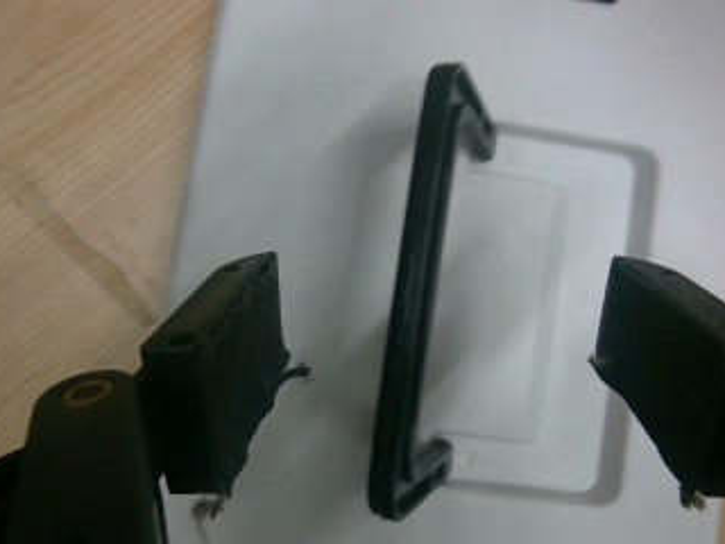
### Of the two, pixel (470,311) and pixel (57,80), which is closest to the camera? Tell me briefly.
Closer: pixel (470,311)

### How far does pixel (547,291) lie from the point of view of this shot? Tell me briefly.
The camera is 152 millimeters from pixel (547,291).

### Please report the distance between the lens and pixel (685,196). Tell me briefly.
Its depth is about 151 millimeters.

### How far is pixel (585,41) from where the picture was taken? Tell me briefly.
The camera is 155 millimeters from pixel (585,41).

### Work out how far pixel (529,359) is from the camera's viewpoint. Tell me briefly.
Roughly 152 millimeters from the viewpoint.

### What's the distance between pixel (57,80) and pixel (470,311)? Tell me briefly.
They're about 168 millimeters apart.

### Depth estimate for pixel (488,311), please. Tell me briefly.
It's about 152 millimeters away.

